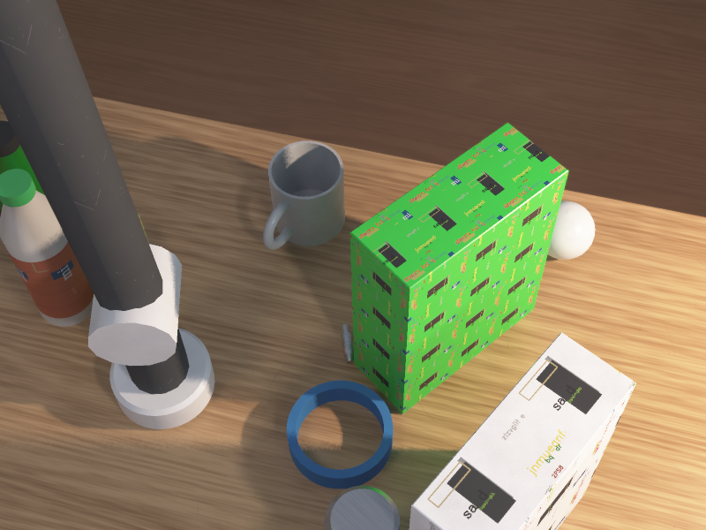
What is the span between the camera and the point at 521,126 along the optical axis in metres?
2.018

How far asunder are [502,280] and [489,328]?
0.073 metres

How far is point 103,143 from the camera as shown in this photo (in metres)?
0.635

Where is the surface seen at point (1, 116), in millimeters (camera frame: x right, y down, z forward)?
(-386, -163, 1109)

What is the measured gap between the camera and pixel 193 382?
882 millimetres

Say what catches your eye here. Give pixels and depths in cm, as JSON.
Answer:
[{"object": "plug", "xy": [347, 344], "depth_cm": 93.0}, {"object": "mug", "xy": [305, 179], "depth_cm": 102.6}]

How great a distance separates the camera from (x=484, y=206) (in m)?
0.768

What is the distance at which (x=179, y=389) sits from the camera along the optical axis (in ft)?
2.883

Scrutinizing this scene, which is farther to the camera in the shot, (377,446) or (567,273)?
(567,273)

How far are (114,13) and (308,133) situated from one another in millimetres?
563

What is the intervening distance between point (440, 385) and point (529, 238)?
17.1 cm

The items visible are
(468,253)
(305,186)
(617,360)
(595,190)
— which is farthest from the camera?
(595,190)

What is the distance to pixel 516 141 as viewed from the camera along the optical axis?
804mm

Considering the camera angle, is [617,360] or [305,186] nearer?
[617,360]

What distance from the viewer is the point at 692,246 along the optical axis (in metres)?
0.998

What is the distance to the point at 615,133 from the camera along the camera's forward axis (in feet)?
6.574

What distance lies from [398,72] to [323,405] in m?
1.316

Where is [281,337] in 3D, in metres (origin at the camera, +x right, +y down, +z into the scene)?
(-0.067, 0.068, 0.947)
